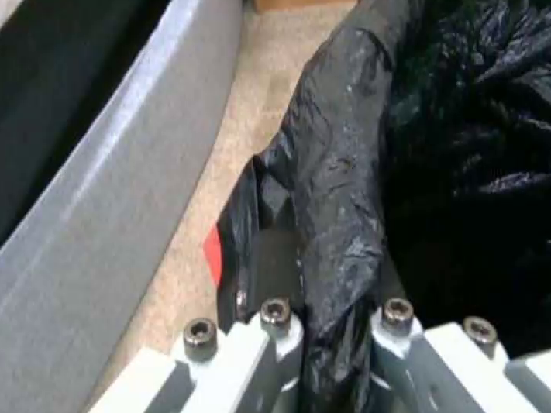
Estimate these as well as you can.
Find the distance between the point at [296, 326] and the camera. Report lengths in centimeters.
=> Depth: 9.1 cm.
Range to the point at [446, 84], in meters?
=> The camera is 0.167 m from the point at [446, 84].
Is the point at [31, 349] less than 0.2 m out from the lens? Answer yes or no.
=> No.
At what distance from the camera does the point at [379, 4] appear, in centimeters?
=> The camera is 14.0 cm from the point at [379, 4].
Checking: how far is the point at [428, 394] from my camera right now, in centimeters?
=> Roughly 7.8 cm.
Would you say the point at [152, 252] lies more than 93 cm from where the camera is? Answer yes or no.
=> No.
